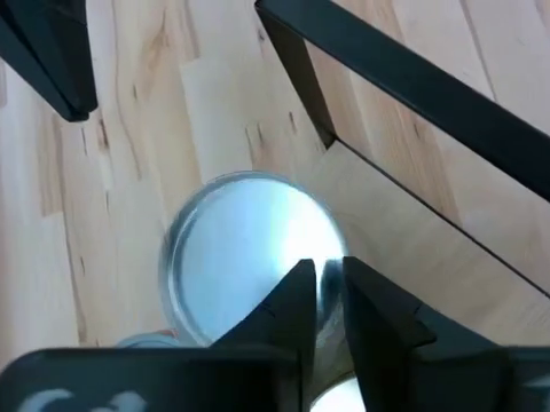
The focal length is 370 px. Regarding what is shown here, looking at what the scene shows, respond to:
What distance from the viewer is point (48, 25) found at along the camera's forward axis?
0.134 metres

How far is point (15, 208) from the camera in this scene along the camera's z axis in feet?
1.124

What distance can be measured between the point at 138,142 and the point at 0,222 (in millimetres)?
153

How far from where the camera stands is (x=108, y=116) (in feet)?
1.077

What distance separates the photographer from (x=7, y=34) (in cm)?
13.5

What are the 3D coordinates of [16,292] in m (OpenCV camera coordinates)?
(-0.224, 0.075, 0.330)

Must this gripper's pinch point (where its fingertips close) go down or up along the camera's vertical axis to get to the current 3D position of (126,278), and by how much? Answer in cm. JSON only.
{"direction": "down", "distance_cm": 3.8}

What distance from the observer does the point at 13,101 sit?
1.179 ft

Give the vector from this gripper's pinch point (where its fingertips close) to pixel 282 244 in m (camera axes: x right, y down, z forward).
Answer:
(-0.013, -0.007, 0.016)

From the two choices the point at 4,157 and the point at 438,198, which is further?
the point at 4,157

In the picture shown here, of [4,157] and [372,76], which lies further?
[4,157]

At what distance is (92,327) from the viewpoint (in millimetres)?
305

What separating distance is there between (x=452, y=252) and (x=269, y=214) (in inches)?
4.83

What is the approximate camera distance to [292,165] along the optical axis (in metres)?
0.277

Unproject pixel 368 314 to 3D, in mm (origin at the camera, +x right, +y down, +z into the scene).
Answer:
(20, 23, 77)

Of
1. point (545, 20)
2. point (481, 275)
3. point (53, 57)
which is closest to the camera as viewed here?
point (53, 57)

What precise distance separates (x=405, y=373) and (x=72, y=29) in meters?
0.162

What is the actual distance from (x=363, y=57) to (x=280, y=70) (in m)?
0.213

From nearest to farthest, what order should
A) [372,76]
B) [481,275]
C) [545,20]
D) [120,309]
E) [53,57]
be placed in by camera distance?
[372,76] < [53,57] < [481,275] < [545,20] < [120,309]

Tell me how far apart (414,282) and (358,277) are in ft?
0.419

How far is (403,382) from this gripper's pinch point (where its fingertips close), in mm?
50

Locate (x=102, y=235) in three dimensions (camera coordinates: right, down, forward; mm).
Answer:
(-143, 24, 314)

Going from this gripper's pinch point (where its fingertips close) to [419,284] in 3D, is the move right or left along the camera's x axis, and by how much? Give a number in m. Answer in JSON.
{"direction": "right", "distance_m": 0.065}

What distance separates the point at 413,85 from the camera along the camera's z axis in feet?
0.283

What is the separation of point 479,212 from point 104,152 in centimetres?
29.8

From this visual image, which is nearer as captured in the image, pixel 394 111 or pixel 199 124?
pixel 394 111

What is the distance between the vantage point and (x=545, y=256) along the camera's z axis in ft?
0.732
